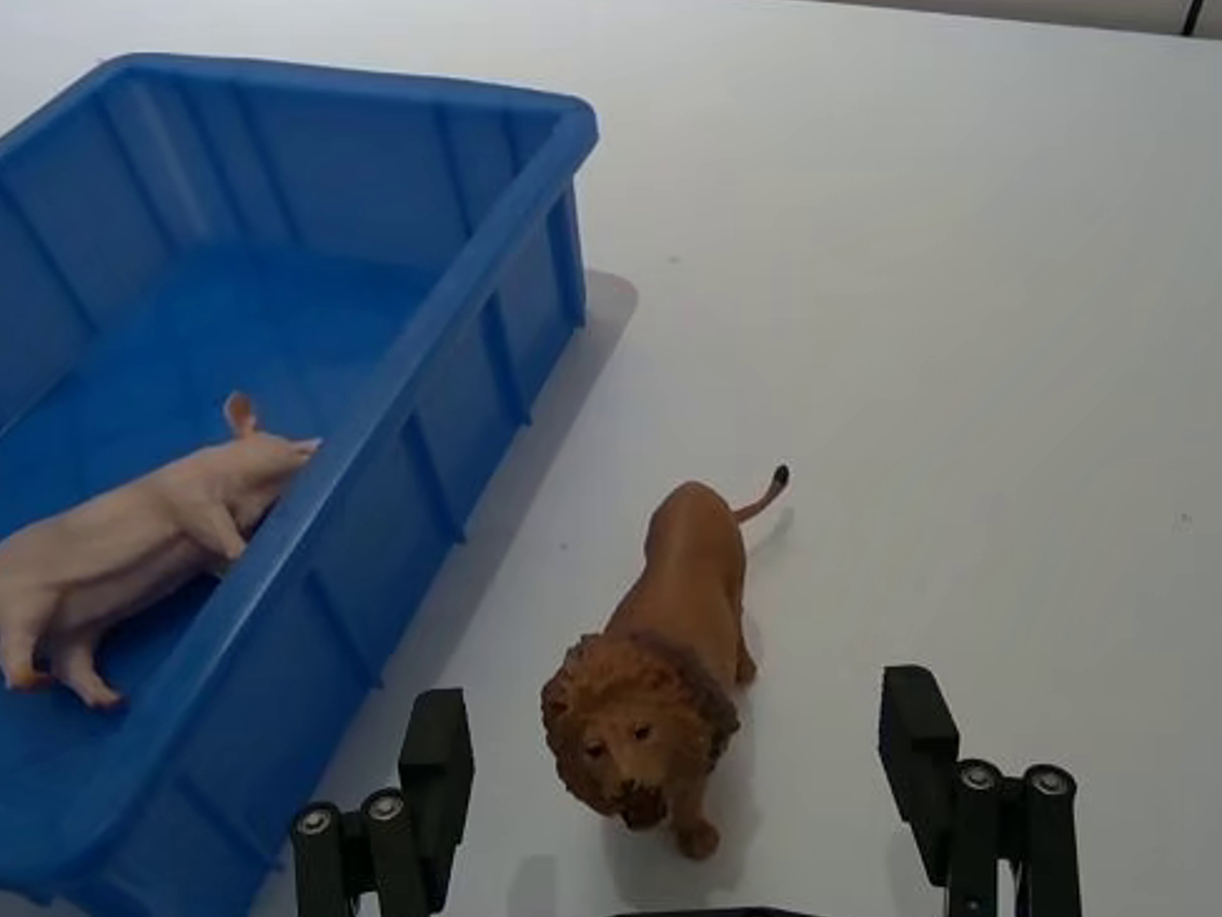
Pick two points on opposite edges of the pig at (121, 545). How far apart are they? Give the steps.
Real size ≈ 9.1 cm
Endpoints: (6, 682), (247, 397)
Size in the image = sqrt((247 - 6)^2 + (682 - 397)^2) = 373 px
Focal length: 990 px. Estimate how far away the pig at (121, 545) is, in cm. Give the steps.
Distance = focal length * real size / size in the image = 990 * 9.1 / 373 = 24.2 cm
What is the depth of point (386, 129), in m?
0.313
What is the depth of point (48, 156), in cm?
30.7
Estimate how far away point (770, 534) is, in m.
0.269
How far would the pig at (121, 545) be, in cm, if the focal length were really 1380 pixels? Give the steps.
Distance = focal length * real size / size in the image = 1380 * 9.1 / 373 = 33.7 cm
